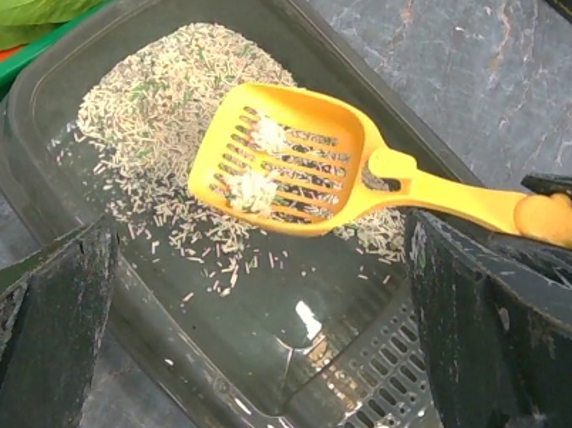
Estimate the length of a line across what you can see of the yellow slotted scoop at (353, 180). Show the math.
True size: about 20.3 cm
Edges: (207, 132), (512, 234)
Size in pixels = sqrt((512 - 207)^2 + (234 - 132)^2) = 322 px
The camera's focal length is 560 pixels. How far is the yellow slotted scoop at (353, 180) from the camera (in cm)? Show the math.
Depth = focal length * true size / size in pixels = 560 * 20.3 / 322 = 35.3 cm
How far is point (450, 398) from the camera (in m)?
0.114
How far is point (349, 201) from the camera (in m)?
0.339
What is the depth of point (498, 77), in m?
0.550
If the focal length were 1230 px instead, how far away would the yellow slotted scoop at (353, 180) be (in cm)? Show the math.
Depth = focal length * true size / size in pixels = 1230 * 20.3 / 322 = 77.5 cm
